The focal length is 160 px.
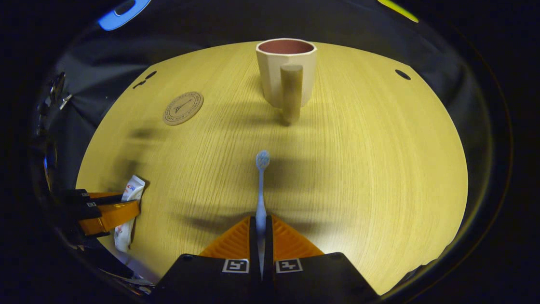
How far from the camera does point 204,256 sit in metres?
0.064

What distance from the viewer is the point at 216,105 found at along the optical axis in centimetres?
24.2

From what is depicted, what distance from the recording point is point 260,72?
7.31 inches

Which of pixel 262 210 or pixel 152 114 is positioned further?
pixel 152 114

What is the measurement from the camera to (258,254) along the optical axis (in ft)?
0.256

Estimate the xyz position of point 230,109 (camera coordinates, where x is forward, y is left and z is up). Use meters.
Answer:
(0.235, 0.062, 0.078)

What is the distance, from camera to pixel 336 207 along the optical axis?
153 millimetres

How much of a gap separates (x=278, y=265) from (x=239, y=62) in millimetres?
405

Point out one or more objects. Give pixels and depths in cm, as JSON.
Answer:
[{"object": "toothbrush", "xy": [262, 188], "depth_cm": 16.6}, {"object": "toothpaste", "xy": [133, 188], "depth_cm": 15.6}, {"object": "desktop", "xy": [374, 165], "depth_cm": 16.9}, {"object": "coaster", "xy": [183, 108], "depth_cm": 24.9}, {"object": "cup", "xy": [286, 71], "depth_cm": 12.3}]

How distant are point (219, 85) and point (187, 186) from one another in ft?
0.735

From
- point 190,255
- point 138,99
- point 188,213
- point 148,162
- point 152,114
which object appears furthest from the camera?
point 138,99

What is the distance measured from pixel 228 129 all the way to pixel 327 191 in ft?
0.534

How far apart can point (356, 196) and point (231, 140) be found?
0.181 metres

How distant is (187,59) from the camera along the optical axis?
380 mm

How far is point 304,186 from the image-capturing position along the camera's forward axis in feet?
0.553

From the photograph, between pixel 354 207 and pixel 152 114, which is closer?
pixel 354 207

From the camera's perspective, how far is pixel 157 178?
0.611 feet

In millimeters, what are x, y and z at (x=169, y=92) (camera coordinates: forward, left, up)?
(288, 237, 163)
